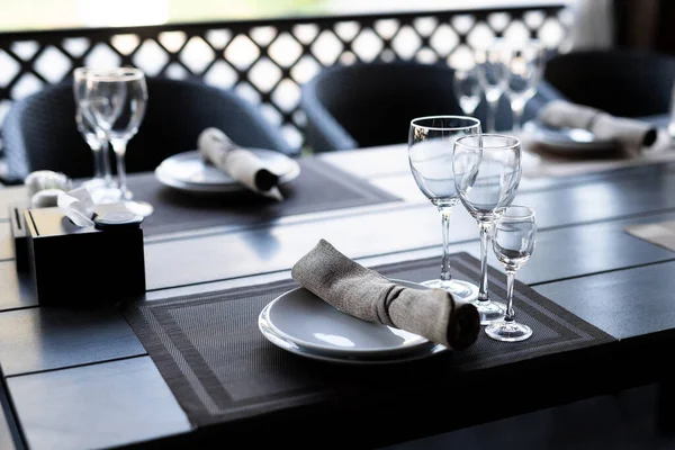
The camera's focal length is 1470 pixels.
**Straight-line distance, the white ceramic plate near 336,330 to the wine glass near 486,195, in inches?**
Approximately 8.1 in

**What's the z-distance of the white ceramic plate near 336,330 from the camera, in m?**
Approximately 1.491 m

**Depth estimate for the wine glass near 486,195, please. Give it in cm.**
Approximately 150.5 cm

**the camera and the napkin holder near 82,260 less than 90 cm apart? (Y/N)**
N

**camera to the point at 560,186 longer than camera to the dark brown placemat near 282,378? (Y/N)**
Y

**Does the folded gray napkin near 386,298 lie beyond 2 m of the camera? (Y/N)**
N

